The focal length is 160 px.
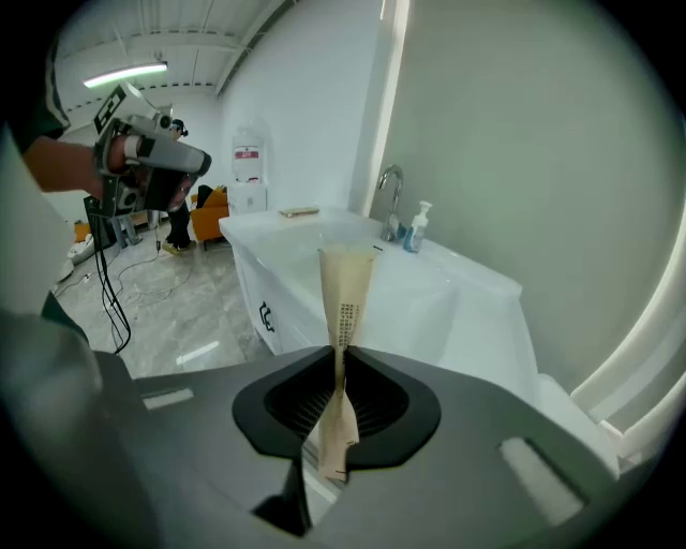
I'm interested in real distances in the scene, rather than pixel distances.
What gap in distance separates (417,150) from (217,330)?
156.4 cm

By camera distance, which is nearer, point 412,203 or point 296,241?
point 296,241

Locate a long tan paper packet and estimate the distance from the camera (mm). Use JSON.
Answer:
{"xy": [345, 287], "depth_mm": 112}

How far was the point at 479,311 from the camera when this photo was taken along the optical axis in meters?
0.335

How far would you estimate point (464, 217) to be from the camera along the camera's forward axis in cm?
54.8

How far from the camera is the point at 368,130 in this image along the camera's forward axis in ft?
1.889

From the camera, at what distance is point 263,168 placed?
1.208 m

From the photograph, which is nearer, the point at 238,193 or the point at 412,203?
the point at 412,203

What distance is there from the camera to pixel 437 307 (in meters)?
0.427

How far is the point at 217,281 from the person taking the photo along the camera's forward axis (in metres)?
1.316

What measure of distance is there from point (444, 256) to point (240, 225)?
0.734m

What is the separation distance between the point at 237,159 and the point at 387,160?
121.1 centimetres

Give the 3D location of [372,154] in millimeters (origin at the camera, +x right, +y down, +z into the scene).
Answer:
(133, -546, 670)

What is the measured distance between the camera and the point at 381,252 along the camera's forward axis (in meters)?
0.564

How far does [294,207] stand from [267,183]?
0.503 m

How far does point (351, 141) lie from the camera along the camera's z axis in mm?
599

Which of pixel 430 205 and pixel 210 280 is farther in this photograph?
pixel 210 280

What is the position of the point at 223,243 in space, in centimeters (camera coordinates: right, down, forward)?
(-166.8, -35.5, 191.1)
